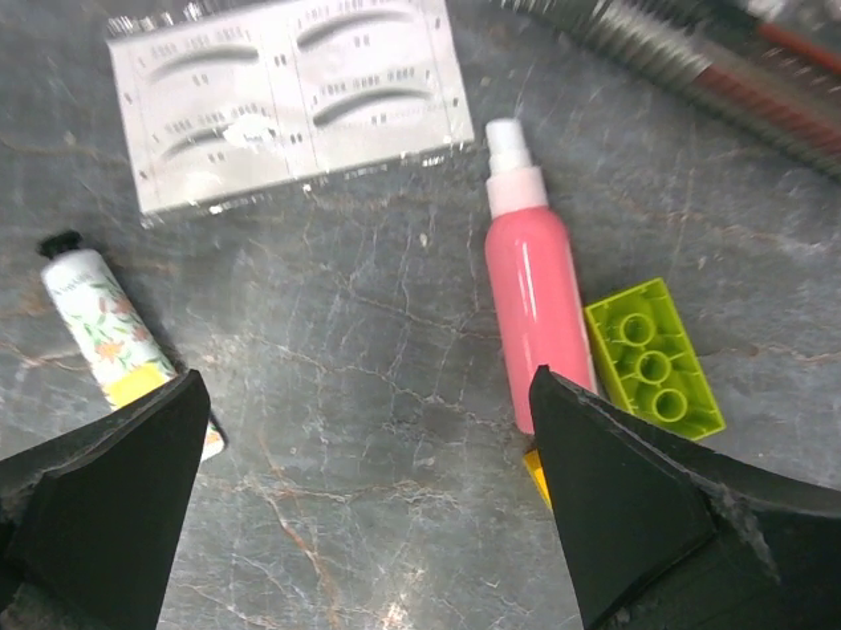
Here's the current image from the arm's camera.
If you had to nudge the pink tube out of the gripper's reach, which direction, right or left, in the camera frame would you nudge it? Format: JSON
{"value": "right"}
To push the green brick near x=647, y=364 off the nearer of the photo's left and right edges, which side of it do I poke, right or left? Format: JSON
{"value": "left"}
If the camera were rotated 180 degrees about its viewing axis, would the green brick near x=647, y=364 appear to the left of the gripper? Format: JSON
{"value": "yes"}
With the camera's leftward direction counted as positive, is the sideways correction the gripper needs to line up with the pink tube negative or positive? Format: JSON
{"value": "negative"}
